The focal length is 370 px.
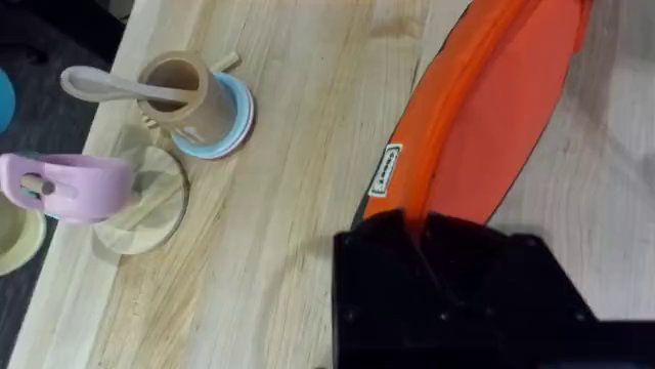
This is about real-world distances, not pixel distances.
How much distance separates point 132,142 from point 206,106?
132 millimetres

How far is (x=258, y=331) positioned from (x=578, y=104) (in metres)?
0.29

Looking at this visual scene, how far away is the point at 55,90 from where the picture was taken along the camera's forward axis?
1.64 meters

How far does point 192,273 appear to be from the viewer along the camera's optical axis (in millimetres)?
318

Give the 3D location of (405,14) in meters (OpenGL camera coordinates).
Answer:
(0.069, 0.147, -0.317)

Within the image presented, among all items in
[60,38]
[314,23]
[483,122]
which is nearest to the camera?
[483,122]

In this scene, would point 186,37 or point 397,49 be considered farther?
point 186,37

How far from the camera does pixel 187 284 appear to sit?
31.6 cm

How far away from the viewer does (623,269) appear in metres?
0.24

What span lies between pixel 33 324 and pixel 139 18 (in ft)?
1.06

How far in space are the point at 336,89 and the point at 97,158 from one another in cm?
18.9

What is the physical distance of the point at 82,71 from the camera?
0.25m

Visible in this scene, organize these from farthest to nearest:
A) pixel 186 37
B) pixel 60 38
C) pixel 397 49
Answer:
pixel 60 38
pixel 186 37
pixel 397 49

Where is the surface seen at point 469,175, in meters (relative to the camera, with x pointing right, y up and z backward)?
(0.085, 0.007, -0.218)

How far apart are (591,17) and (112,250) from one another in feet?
1.44

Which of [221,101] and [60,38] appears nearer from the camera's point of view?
[221,101]

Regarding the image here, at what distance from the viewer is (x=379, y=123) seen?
0.990 ft

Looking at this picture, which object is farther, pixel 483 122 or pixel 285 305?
pixel 285 305

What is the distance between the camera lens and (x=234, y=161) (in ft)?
1.08

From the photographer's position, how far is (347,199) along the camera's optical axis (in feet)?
0.97

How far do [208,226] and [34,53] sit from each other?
1.84 metres

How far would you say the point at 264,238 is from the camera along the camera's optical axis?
0.31 meters

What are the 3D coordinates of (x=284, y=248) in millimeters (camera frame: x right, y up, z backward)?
(-33, -49, -300)
